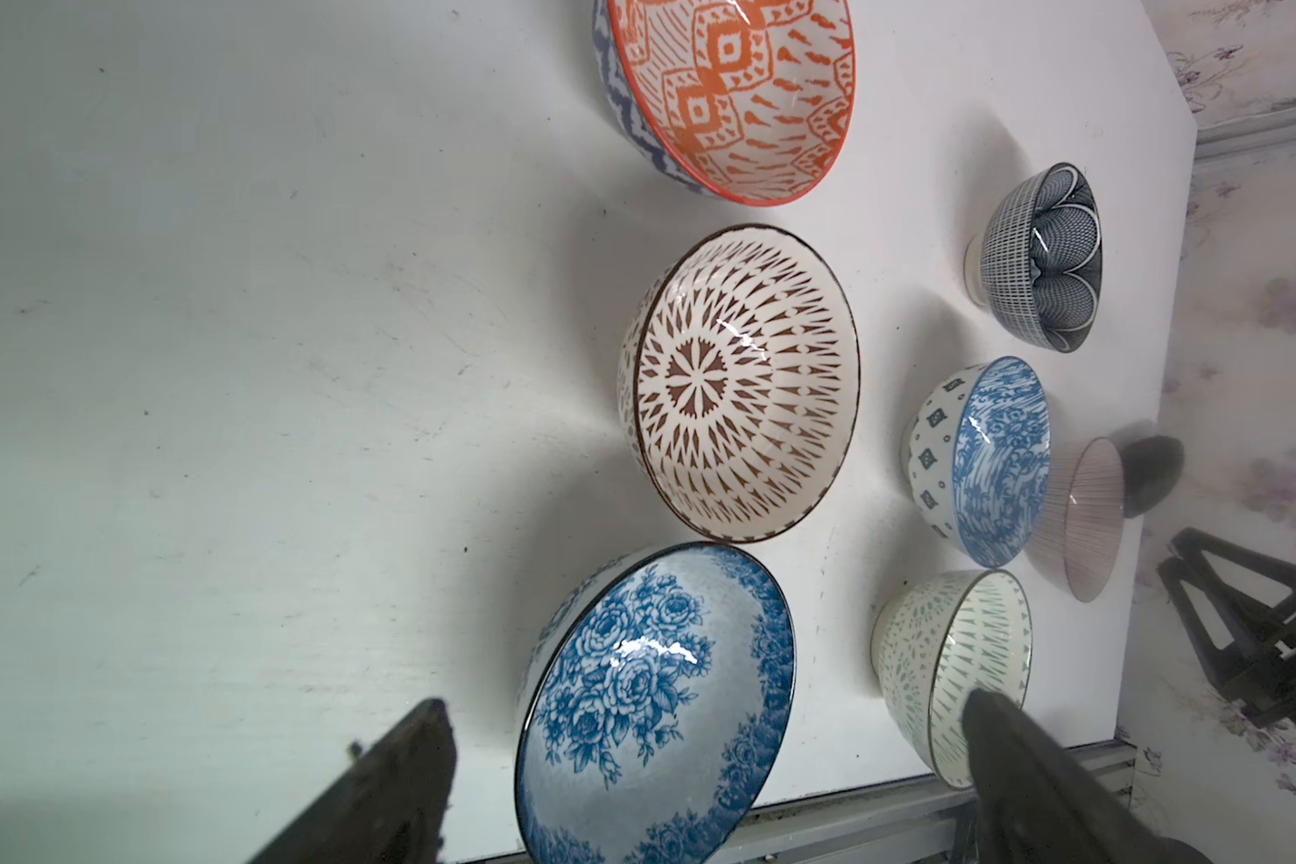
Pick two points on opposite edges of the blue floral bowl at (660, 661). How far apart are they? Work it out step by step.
Real span ≈ 10.4 cm
Edges: (527, 709), (782, 737)
Span in the image = √((782 − 527)² + (737 − 709)²) = 257 px
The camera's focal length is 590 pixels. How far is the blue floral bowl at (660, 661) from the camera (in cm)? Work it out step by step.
Distance = focal length × real span / span in the image = 590 × 10.4 / 257 = 23.9 cm
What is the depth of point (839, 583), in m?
0.351
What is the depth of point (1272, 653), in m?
0.354
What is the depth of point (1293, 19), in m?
0.626
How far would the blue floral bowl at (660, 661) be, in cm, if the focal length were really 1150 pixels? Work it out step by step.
Distance = focal length × real span / span in the image = 1150 × 10.4 / 257 = 46.5 cm
